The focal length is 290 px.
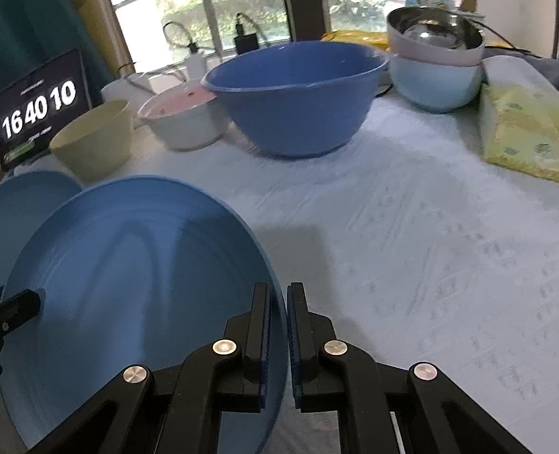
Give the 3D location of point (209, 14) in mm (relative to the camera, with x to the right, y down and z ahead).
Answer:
(-461, -1395, 1502)

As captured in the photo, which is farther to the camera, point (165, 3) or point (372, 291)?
point (165, 3)

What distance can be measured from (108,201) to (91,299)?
6.6 cm

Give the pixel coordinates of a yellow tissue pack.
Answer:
(531,137)

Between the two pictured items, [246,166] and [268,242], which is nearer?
[268,242]

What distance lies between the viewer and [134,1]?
52.30 inches

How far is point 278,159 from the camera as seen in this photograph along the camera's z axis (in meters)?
0.264

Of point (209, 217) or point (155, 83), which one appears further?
point (155, 83)

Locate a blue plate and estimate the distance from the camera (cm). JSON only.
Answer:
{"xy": [129, 283], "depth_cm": 15.3}

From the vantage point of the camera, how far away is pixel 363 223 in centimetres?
19.2

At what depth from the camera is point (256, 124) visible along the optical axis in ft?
0.703

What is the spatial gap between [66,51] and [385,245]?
60.8 centimetres

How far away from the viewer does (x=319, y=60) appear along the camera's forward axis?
274 millimetres

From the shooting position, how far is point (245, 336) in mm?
86

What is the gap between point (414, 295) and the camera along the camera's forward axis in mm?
148

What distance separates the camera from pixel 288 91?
0.175 m

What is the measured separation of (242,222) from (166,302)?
0.198 ft

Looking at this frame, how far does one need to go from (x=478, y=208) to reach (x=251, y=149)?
217 millimetres

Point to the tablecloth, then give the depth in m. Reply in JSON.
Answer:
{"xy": [446, 260], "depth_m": 0.158}

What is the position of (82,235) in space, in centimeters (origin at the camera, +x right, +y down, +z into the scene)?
(-13.5, 0.7, 16.8)
